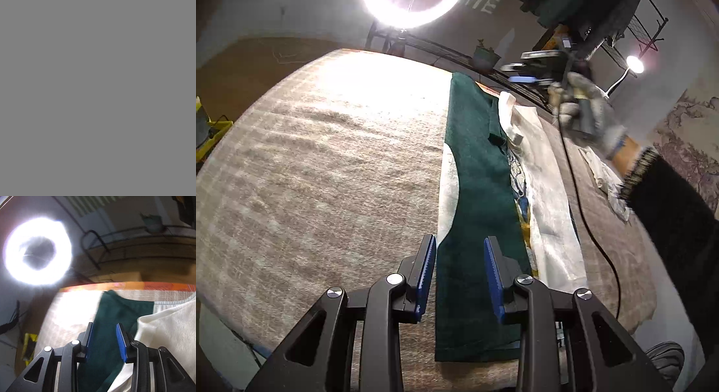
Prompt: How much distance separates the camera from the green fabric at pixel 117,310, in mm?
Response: 202

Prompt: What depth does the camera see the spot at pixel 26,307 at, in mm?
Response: 1750

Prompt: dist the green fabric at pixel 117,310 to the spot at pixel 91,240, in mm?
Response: 961

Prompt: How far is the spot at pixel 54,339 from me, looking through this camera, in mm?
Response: 305

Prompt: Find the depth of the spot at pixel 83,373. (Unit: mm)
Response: 163

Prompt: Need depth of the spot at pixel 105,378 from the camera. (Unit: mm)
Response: 131

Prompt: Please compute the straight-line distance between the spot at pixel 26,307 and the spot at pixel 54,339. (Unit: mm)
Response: 2124

